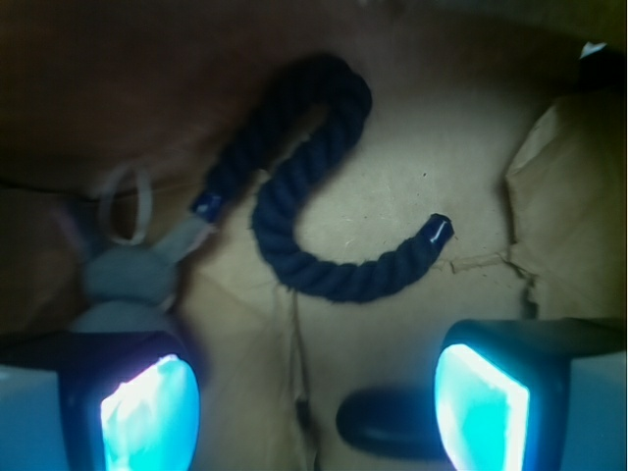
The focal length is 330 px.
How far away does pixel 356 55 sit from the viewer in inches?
4.89

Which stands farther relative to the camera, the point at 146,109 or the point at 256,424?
the point at 256,424

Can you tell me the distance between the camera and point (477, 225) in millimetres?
141

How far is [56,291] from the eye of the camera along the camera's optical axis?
0.128 meters

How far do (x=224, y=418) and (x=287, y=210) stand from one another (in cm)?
10.4

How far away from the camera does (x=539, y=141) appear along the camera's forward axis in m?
0.117

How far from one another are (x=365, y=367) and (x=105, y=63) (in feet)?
0.483

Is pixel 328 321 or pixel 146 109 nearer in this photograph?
pixel 146 109

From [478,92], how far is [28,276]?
202mm

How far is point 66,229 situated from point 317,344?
0.118m

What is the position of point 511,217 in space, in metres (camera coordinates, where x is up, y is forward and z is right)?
(0.010, 0.138, 0.094)

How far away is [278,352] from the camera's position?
0.489 feet

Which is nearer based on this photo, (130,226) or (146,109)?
(146,109)

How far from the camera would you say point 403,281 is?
0.435 feet

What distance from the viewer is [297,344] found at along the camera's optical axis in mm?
148

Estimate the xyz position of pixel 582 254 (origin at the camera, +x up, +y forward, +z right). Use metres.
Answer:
(-0.006, 0.131, 0.123)

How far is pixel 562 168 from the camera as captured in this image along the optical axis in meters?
0.129

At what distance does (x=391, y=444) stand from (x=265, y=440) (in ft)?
0.191

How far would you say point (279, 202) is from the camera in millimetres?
132

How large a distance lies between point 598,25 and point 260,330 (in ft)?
0.547

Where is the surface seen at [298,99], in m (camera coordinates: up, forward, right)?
(0.055, 0.126, 0.000)
